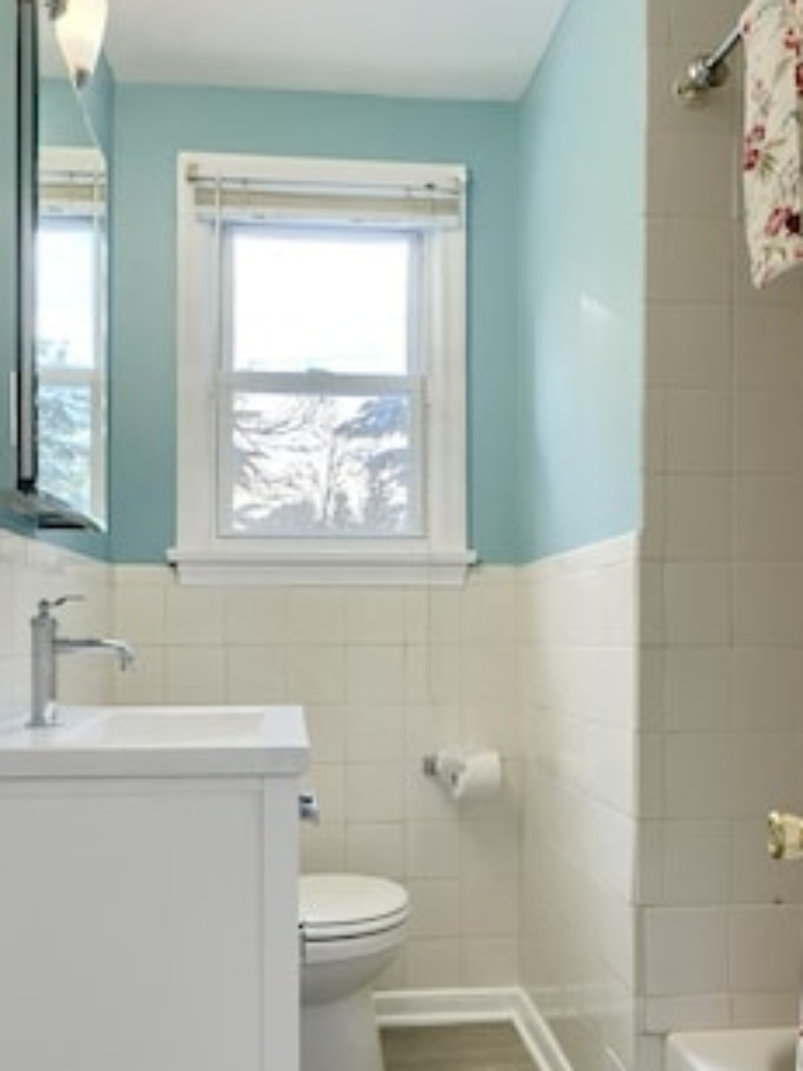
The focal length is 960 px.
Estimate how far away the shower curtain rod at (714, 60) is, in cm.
166.1
